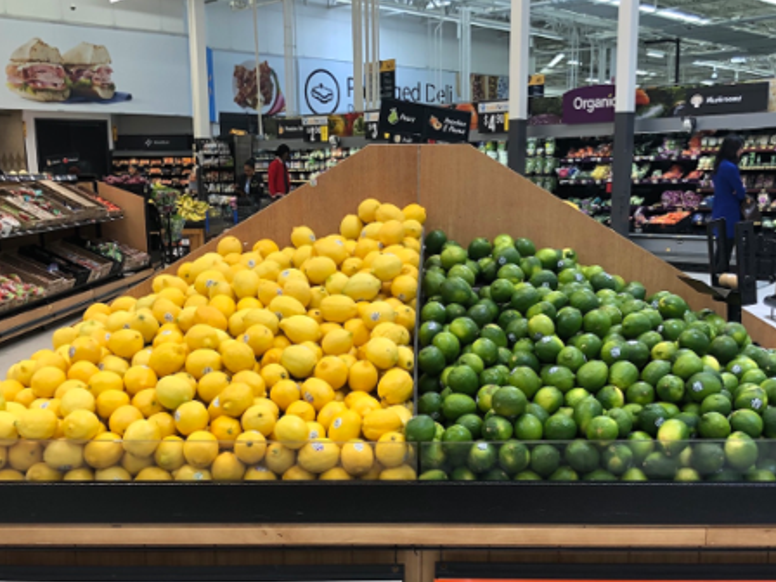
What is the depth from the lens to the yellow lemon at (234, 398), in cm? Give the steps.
Opposite edges: (236, 382), (236, 417)
Actual span parallel to the image plane ≈ 7.7 cm
Apparent span = 417 − 382 = 35 px
Focal length ≈ 900 px
Depth = focal length × actual span ÷ apparent span = 900 × 7.7 ÷ 35 = 198.0 cm
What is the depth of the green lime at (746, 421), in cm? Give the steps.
Opposite edges: (729, 423), (763, 423)
Actual span parallel to the image plane ≈ 7.0 cm
Apparent span = 763 − 729 = 34 px
Depth = focal length × actual span ÷ apparent span = 900 × 7.0 ÷ 34 = 185.3 cm
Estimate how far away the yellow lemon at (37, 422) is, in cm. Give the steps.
Opposite edges: (15, 424), (58, 424)
Actual span parallel to the image plane ≈ 8.7 cm
Apparent span = 58 − 15 = 43 px
Depth = focal length × actual span ÷ apparent span = 900 × 8.7 ÷ 43 = 182.1 cm
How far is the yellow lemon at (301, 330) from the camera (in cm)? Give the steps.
Opposite edges: (280, 327), (320, 327)
Actual span parallel to the image plane ≈ 9.7 cm
Apparent span = 320 − 280 = 40 px
Depth = focal length × actual span ÷ apparent span = 900 × 9.7 ÷ 40 = 218.2 cm
